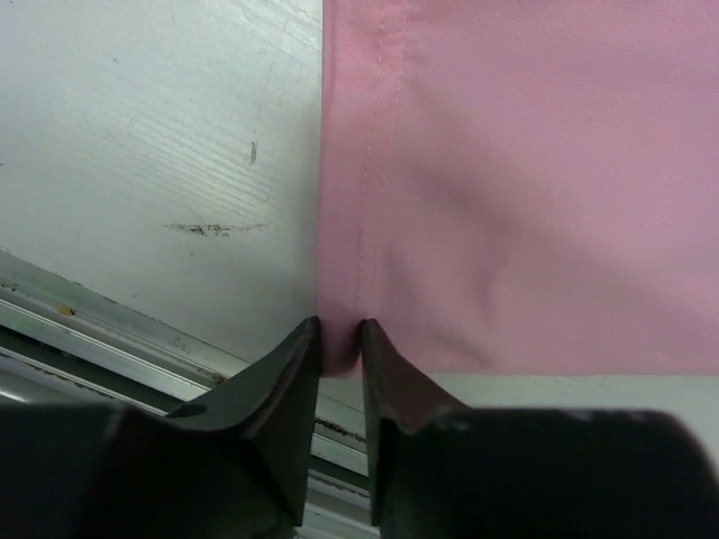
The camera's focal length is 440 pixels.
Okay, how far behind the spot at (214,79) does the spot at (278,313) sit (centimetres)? approx. 2.5 cm
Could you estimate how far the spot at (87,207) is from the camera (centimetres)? approx. 13.6 cm
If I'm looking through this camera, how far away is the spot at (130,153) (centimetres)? approx. 13.1 cm
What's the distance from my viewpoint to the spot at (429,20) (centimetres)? approx. 11.9 cm
